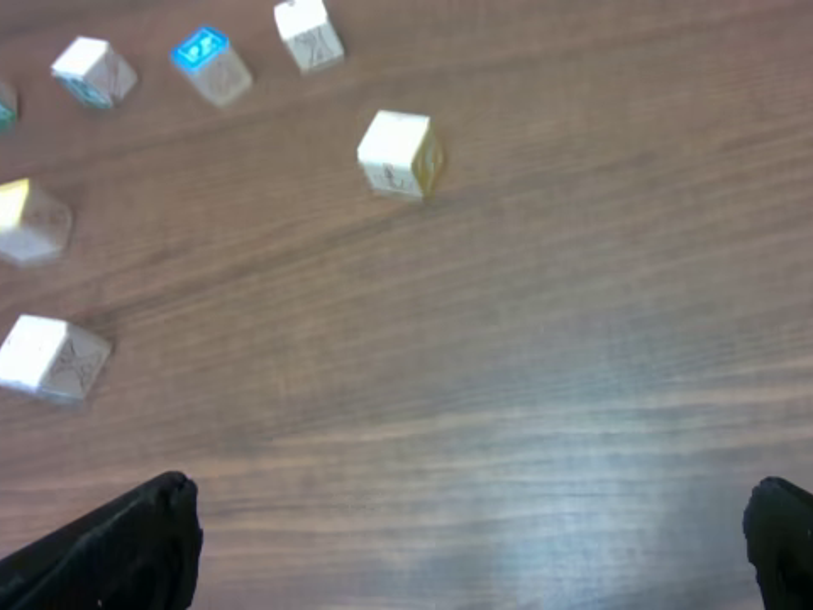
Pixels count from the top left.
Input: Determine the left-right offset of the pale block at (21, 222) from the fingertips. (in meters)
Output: Left 0.256 meters
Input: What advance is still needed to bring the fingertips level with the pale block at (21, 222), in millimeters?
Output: ~216 millimeters
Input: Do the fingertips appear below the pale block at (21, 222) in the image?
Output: Yes
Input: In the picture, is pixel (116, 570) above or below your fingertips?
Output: Below
